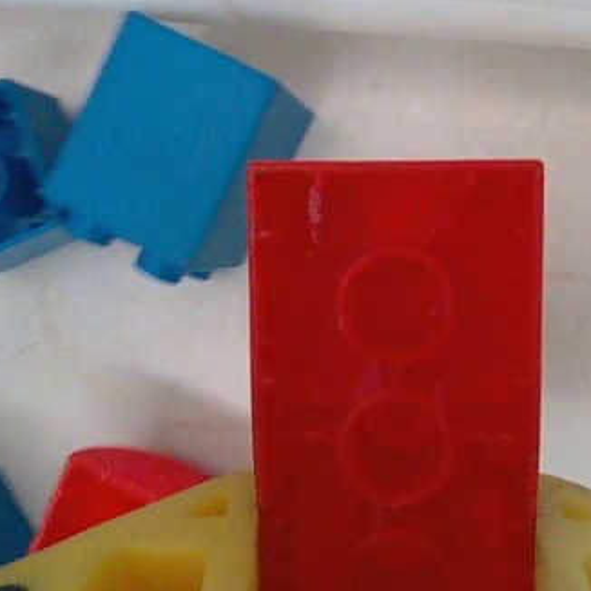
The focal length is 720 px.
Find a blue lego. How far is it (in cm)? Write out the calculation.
Pixel: (176, 120)
Endpoints: (134, 242), (224, 56)
Size in the image = √((224 − 134)² + (242 − 56)²) = 207 px
True size ≈ 3.7 cm
Distance = focal length × true size ÷ size in the image = 720 × 3.7 ÷ 207 = 12.9 cm
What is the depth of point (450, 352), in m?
0.073
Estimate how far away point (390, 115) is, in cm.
15.5
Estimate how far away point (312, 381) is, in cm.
7.3
